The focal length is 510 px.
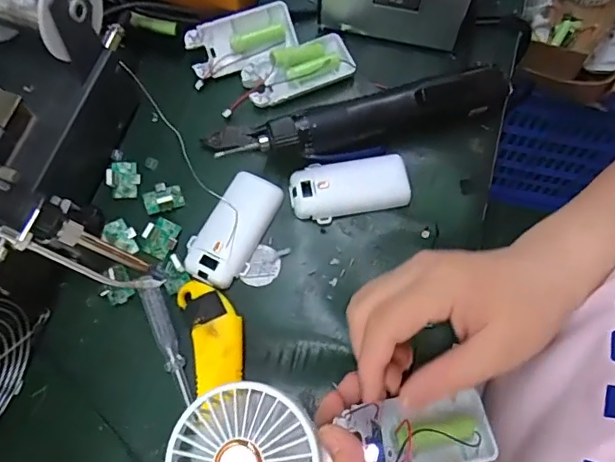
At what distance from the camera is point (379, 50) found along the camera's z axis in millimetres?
469

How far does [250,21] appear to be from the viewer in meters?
0.449

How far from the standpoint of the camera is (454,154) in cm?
42.7

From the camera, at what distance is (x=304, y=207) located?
1.331 ft

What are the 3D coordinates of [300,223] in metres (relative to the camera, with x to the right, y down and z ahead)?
(-0.006, -0.006, 0.412)

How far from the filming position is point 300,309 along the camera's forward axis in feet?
1.264

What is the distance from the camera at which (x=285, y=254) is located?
403 mm

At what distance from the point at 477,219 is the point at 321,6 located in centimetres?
22.7

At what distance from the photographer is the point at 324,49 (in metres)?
0.452

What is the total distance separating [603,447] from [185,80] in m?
0.399

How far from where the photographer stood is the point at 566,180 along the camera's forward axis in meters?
1.079

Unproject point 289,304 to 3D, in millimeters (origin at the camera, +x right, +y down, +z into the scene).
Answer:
(-14, 56, 386)

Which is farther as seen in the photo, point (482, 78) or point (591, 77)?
point (591, 77)

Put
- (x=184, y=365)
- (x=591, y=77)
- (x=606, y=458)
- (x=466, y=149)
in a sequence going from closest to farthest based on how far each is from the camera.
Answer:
(x=606, y=458)
(x=184, y=365)
(x=466, y=149)
(x=591, y=77)

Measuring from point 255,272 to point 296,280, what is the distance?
33 mm

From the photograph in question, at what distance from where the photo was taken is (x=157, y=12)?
1.475 feet

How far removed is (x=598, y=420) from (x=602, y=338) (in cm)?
4.3

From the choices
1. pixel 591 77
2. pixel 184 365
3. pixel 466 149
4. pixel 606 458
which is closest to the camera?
pixel 606 458

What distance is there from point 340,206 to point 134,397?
0.698ft

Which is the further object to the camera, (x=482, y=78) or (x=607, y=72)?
(x=607, y=72)

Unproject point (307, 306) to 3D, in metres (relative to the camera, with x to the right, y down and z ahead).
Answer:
(0.000, 0.057, 0.386)

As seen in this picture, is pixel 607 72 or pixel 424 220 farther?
pixel 607 72

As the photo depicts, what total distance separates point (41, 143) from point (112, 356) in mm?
165
